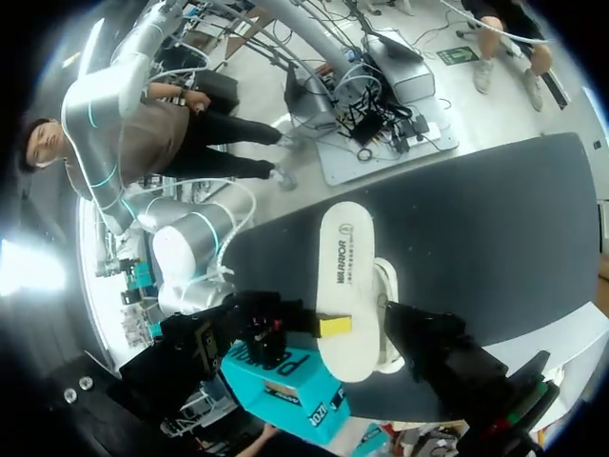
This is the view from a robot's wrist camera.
**From where this photo was taken, how far away is the spot at pixel column 341, row 296 in inches?**
9.0 inches

**From where this photo was taken, how far away is the spot at pixel column 419, row 234 in inches?**
13.0 inches

**From where this photo was taken, how far away is the spot at pixel column 403, row 228 in inches?**
13.8 inches

**From where this photo was taken, how far away is the spot at pixel column 404, row 381 in inches?**
12.8 inches

**From where this photo was taken, how far away is the spot at pixel column 296, row 232 in inches?**
20.2 inches

**From where this photo was taken, how far away is the spot at pixel column 412, row 253 in inches?**
13.4 inches

**Less than 9 inches between the lens and the spot at pixel column 401, row 300? Yes or no?**
no

